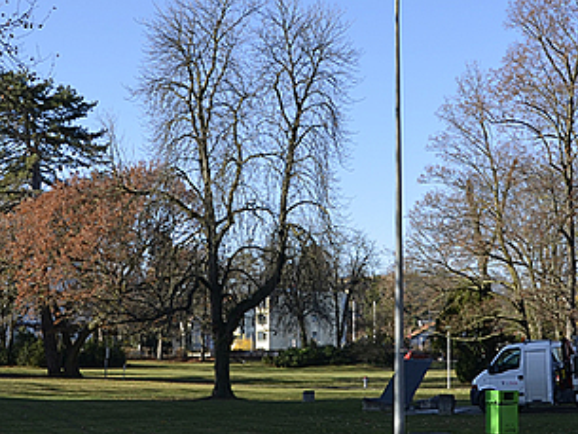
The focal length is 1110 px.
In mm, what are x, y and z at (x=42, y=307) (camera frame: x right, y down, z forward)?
(-13881, 5120, 63108)

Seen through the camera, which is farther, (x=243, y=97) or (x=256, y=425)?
(x=243, y=97)

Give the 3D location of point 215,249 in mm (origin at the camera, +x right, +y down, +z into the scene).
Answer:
(-2698, 1174, 40783)

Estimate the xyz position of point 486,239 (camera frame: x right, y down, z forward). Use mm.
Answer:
(7776, 892, 43662)

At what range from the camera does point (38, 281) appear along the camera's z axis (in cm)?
5551

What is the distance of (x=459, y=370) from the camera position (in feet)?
182

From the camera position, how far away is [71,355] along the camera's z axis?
2509 inches

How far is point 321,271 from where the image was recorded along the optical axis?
4130 cm

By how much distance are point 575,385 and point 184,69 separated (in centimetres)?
1823

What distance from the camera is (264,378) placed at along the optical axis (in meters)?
68.4

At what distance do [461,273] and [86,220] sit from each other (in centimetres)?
1877

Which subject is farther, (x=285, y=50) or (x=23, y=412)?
(x=285, y=50)

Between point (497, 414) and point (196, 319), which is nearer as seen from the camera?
point (497, 414)

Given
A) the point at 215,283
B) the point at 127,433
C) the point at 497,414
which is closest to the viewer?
the point at 497,414

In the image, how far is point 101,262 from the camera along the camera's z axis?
50087 mm

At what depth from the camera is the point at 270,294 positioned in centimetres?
4167

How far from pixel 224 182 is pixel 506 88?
11793 millimetres

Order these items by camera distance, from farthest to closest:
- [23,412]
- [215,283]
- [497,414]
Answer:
[215,283] > [23,412] > [497,414]

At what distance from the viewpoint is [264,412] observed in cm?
3481

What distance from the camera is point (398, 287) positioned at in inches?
801

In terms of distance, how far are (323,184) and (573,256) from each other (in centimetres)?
1042

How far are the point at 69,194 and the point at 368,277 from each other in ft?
51.3

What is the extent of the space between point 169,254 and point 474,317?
12711 mm
